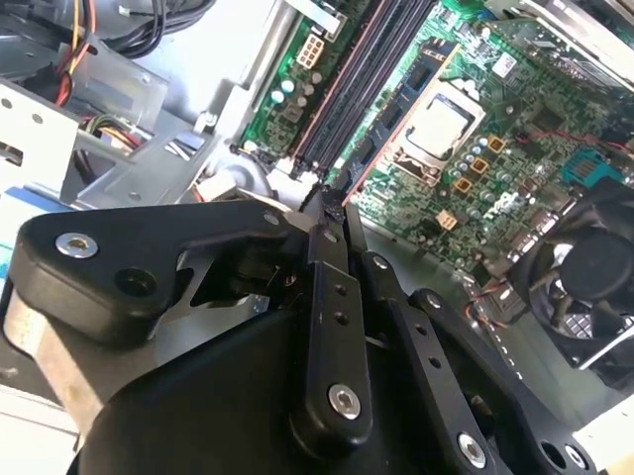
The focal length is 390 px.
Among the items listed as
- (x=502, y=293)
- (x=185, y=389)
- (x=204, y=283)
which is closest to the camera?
(x=185, y=389)

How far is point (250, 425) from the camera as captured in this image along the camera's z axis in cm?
6.0

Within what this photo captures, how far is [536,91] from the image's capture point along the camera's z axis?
275 millimetres

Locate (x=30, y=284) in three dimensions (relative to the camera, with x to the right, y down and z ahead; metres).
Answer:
(-0.048, 0.008, 0.065)

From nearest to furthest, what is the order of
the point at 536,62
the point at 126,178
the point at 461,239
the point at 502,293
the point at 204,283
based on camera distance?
the point at 204,283, the point at 126,178, the point at 536,62, the point at 502,293, the point at 461,239

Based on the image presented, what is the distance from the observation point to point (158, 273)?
0.240ft

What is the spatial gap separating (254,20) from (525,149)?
21.9 centimetres

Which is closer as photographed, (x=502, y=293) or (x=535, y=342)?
(x=535, y=342)

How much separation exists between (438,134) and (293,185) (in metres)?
0.116

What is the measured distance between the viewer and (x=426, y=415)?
7.0 cm

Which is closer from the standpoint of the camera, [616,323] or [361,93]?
[616,323]

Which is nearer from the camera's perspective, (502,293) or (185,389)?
(185,389)

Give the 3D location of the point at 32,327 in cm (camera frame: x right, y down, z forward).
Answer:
(-4.9, 1.6, 6.8)

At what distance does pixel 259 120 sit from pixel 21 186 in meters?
0.165

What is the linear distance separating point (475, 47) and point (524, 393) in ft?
0.794

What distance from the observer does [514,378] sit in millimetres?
96

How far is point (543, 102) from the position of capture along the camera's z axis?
0.278 m

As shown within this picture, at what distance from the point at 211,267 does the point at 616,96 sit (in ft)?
0.836

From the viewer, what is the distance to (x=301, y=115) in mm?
278

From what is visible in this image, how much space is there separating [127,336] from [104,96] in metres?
0.215

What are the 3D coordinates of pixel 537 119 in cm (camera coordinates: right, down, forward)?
(16.1, -8.6, 28.2)

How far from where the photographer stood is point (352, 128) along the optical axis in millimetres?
279

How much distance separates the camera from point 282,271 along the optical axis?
0.368 ft
